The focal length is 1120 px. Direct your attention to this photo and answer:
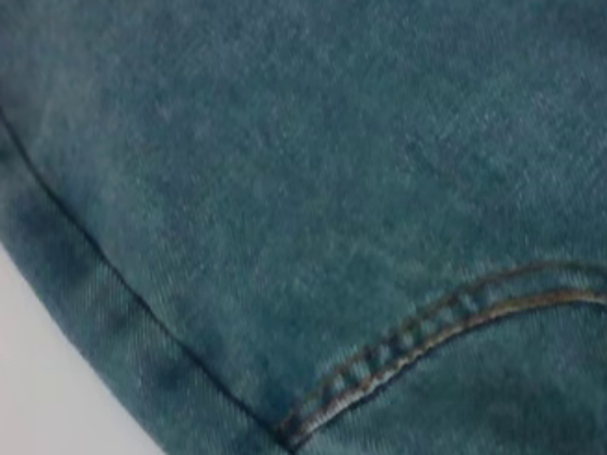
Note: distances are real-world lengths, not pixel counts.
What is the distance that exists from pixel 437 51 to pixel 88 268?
0.331 ft

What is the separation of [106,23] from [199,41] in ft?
0.091

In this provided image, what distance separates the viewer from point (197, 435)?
0.257 metres

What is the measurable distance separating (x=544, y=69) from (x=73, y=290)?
12.6 centimetres

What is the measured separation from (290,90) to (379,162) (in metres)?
0.029

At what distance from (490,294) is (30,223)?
124mm

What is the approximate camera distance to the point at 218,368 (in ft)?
0.858

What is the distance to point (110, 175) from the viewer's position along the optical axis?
0.928 feet

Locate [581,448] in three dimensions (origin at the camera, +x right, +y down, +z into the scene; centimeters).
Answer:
(5.6, 4.4, 22.0)

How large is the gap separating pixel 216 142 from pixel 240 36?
0.086 ft

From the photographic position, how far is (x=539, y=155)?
0.238 m

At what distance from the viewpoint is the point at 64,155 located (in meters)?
0.292

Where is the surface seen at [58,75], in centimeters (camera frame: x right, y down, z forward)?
(-6.2, -3.8, 29.7)

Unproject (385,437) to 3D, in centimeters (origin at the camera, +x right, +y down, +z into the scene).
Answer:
(1.7, 4.5, 23.9)

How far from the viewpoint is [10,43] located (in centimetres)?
30.9

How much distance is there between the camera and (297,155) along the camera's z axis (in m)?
0.264

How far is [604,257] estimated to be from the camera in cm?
23.0

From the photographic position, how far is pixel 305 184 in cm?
26.2
